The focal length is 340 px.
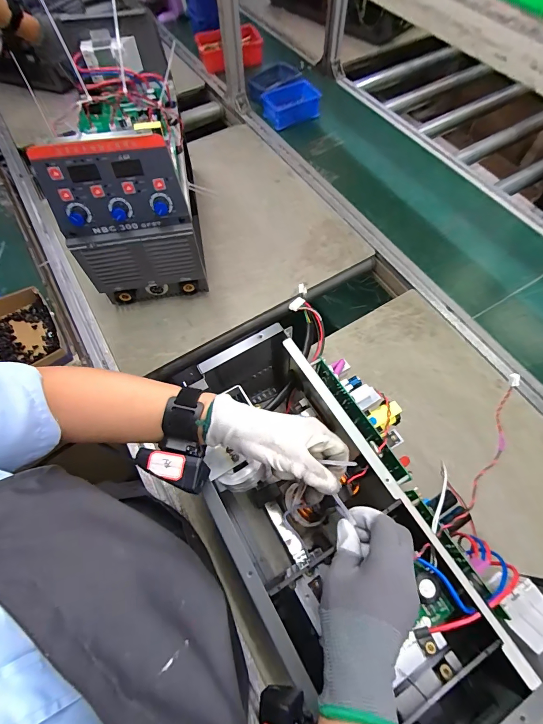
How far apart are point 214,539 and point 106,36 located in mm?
875

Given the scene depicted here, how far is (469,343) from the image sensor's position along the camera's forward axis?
658 mm

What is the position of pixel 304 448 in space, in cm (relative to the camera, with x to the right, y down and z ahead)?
(3.1, 8.3, 32.3)

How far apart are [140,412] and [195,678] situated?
0.681 ft

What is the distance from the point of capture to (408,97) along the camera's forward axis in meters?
1.096

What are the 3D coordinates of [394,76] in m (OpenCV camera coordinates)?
(0.416, -0.969, 1.178)

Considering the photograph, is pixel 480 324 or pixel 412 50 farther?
pixel 412 50

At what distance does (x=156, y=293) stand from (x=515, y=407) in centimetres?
69.9

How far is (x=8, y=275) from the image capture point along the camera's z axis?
724 mm

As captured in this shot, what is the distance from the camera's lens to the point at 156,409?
13.07 inches

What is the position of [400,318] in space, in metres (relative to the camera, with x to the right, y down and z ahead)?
(0.258, -0.087, 0.686)

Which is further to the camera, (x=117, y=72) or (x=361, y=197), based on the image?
(x=361, y=197)

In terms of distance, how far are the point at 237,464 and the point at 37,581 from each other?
0.816 ft

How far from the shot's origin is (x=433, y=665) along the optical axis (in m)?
0.319

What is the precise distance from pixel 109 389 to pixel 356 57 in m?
1.413

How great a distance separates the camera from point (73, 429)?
327 mm

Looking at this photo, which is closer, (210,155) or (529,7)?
(529,7)

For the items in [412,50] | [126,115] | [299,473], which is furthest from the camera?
[412,50]

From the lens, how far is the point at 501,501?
520 millimetres

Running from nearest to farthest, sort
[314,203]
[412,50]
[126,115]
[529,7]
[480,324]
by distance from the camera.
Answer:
1. [529,7]
2. [126,115]
3. [480,324]
4. [314,203]
5. [412,50]

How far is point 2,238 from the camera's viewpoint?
2.539 ft

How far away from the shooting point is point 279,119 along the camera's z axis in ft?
3.114

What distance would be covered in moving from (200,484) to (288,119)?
1.013 meters
